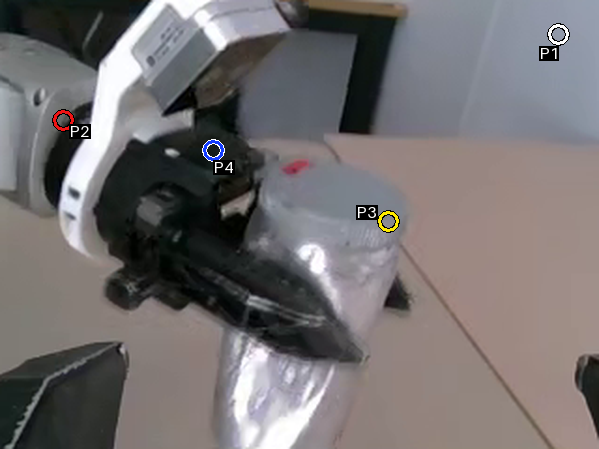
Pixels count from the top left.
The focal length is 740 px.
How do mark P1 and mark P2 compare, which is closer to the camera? Mark P2
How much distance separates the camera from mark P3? ~24cm
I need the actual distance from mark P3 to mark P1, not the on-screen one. ~80cm
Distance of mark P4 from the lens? ~26cm
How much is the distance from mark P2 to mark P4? ~7cm
